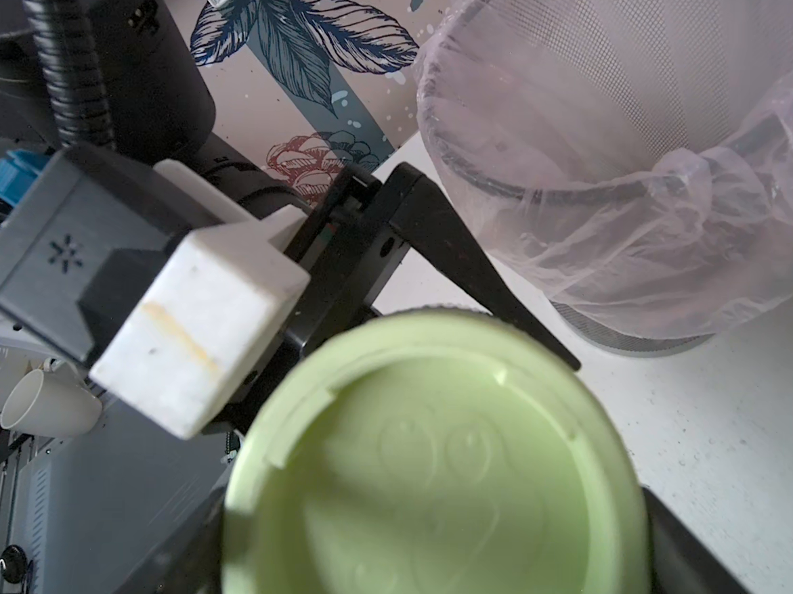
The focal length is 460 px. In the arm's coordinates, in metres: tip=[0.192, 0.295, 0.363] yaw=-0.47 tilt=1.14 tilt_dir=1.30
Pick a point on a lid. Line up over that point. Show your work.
Lid: pixel (437, 509)
Going straight down, the gripper lands at: (430, 510)
Offset right in the picture ~ 0.001 m
Offset up in the picture ~ 0.000 m
Picture right, in the arm's axes = (cos(yaw), sin(yaw)) = (cos(-0.47), sin(-0.47)) = (0.892, -0.453)
Picture up, in the arm's axes = (-sin(yaw), cos(yaw)) = (0.453, 0.892)
Move = offset right * picture right + offset up * picture up = 0.001 * (0.892, -0.453) + 0.000 * (0.453, 0.892) = (0.001, 0.000) m
Goal = tip + move = (0.192, 0.295) + (0.001, 0.000) = (0.193, 0.295) m
Distance to move = sqrt(0.001**2 + 0.000**2) = 0.001 m
Lined up already (within 0.02 m)? 0.001 < 0.02, so yes
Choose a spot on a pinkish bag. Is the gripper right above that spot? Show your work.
Pinkish bag: pixel (649, 118)
Going straight down, the gripper lands at: (430, 510)
Offset right in the picture ~ 0.120 m
Offset up in the picture ~ 0.335 m
Picture right, in the arm's axes = (cos(yaw), sin(yaw)) = (cos(-0.47), sin(-0.47)) = (0.892, -0.453)
Picture up, in the arm's axes = (-sin(yaw), cos(yaw)) = (0.453, 0.892)
Move = offset right * picture right + offset up * picture up = 0.120 * (0.892, -0.453) + 0.335 * (0.453, 0.892) = (0.259, 0.244) m
Goal = tip + move = (0.192, 0.295) + (0.259, 0.244) = (0.451, 0.539) m
Distance to move = sqrt(0.259**2 + 0.244**2) = 0.356 m
Lined up (within 0.02 m)? 0.356 >= 0.02, so no
